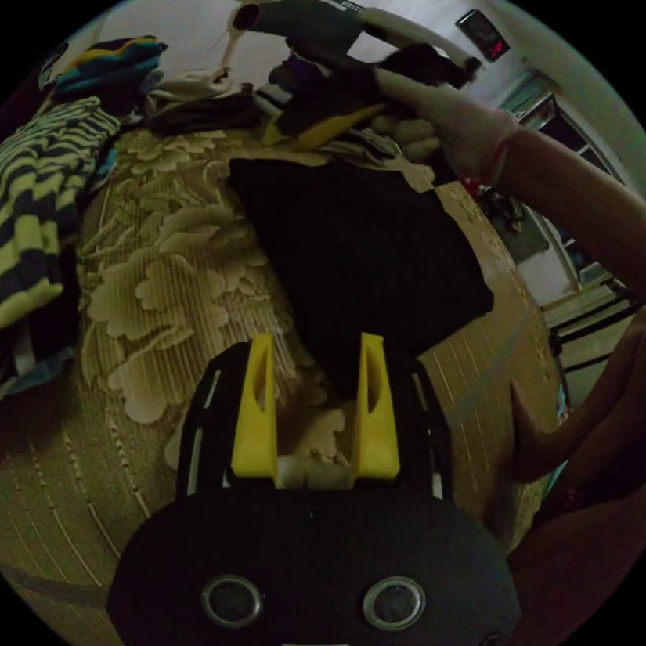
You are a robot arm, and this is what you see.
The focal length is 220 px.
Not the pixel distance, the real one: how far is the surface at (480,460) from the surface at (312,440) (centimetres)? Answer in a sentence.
The surface at (480,460) and the surface at (312,440) sit about 31.7 cm from each other.
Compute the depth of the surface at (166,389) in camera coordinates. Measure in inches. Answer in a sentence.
Along the camera's viewing axis, the surface at (166,389) is 5.7 in out.
